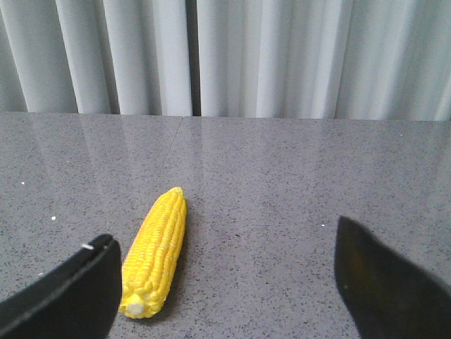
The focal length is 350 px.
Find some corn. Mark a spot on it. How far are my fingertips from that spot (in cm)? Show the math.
Where the fingertips would meet: at (232, 256), depth ~ 11.7 cm
Corn: at (151, 260), depth ~ 31.1 cm
Forward = object depth - fingertip depth = 31.1 - 11.7 = 19.4 cm
Right of the fingertips ~ -6.7 cm
Down from the fingertips ~ 5.7 cm
Distance = sqrt(forward**2 + right**2 + down**2) = sqrt(19.4**2 + (-6.7)**2 + 5.7**2) = 21.3 cm
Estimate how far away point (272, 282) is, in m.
0.352
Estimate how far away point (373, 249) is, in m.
0.095
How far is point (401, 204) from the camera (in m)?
0.465
